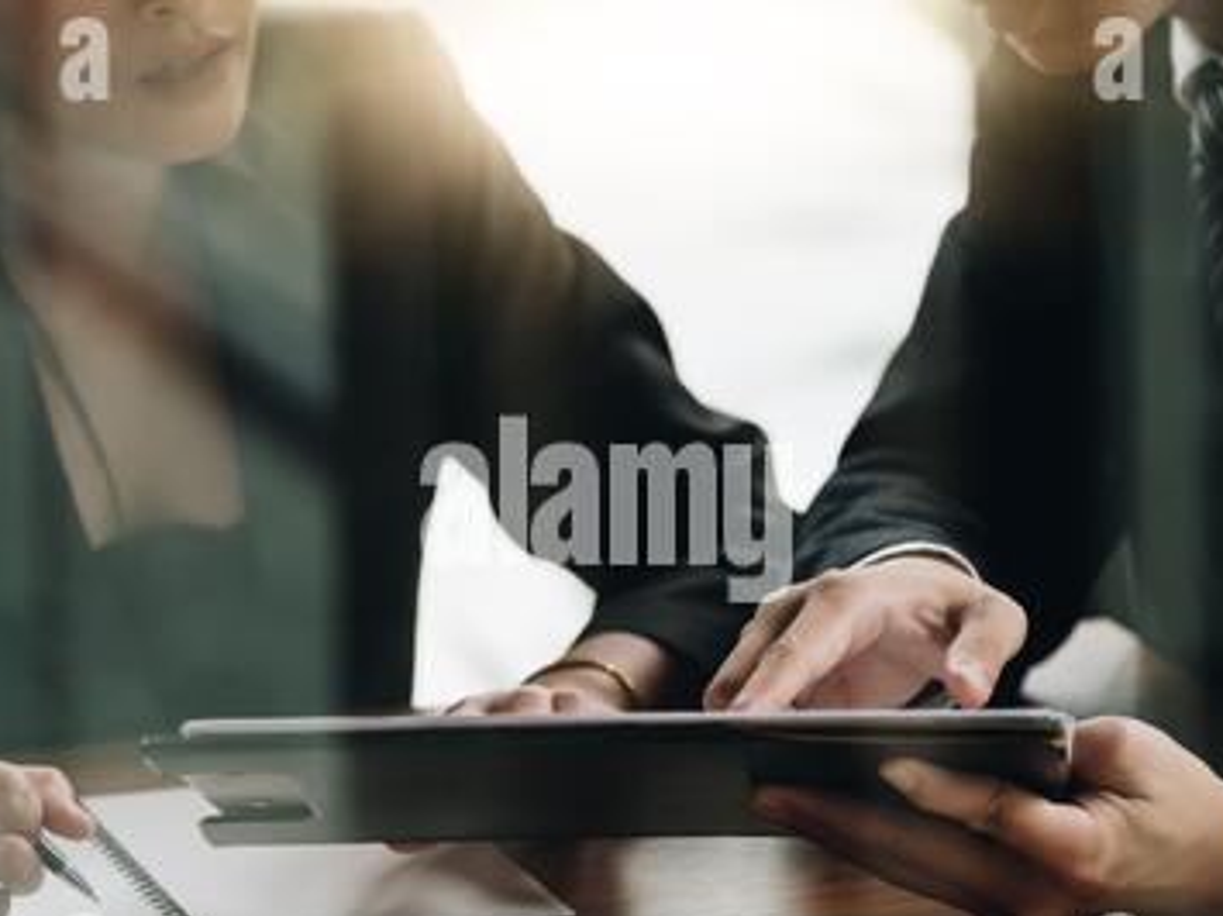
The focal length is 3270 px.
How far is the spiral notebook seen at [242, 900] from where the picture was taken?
Close to 1.280 metres.
